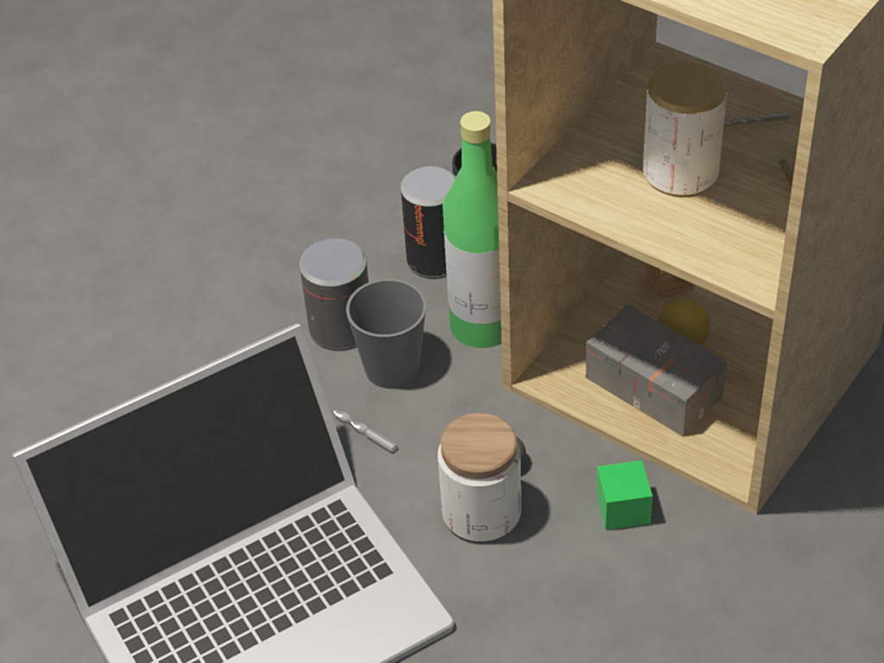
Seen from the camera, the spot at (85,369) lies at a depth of 1.96 m.
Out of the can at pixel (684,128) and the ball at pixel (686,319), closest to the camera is the can.
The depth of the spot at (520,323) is 1.86 m.
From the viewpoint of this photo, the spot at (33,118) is 2.27 m away.
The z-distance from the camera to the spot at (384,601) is 1.72 m.
